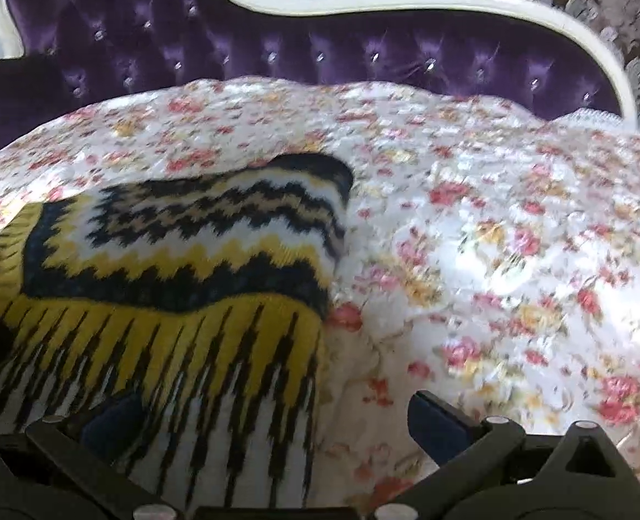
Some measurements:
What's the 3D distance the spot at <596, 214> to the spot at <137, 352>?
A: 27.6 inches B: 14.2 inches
B

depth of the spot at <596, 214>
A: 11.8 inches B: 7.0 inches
A

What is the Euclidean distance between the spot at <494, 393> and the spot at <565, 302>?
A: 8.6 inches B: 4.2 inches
B

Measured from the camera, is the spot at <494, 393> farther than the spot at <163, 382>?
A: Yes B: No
A

